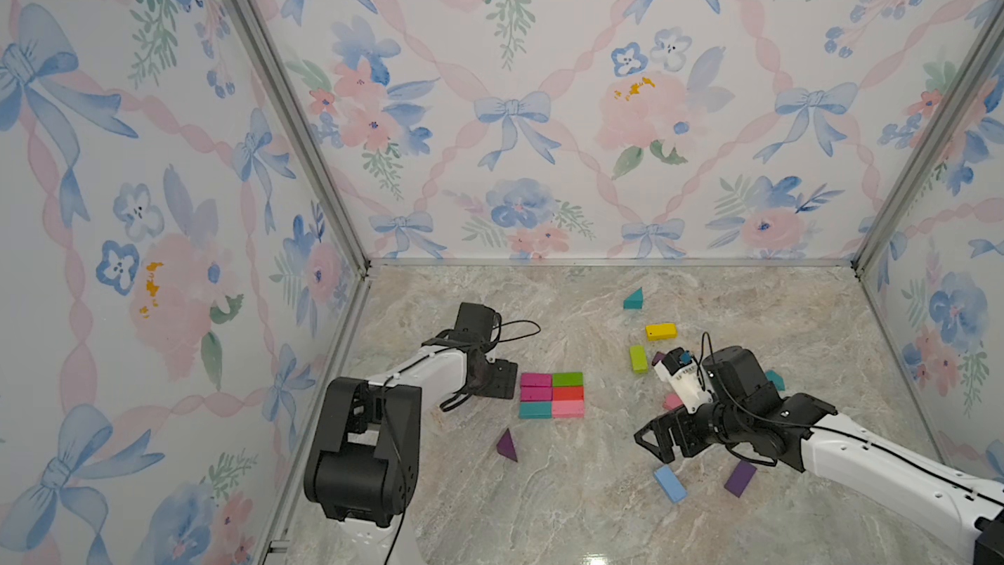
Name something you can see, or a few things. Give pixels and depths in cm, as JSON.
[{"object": "purple triangular block", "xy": [505, 446], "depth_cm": 92.3}, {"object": "lime green small block", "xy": [639, 355], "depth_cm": 106.3}, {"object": "yellow small block", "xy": [655, 333], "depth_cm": 109.8}]
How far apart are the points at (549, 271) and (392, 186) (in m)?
0.38
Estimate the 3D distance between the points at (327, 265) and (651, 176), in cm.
72.5
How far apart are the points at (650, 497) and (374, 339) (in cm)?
64.4
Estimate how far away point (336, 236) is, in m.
1.17
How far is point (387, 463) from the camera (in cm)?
50.4
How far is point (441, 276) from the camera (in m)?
1.21
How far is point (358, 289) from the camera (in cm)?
124.9
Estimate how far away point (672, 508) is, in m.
0.88
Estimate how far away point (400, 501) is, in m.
0.51
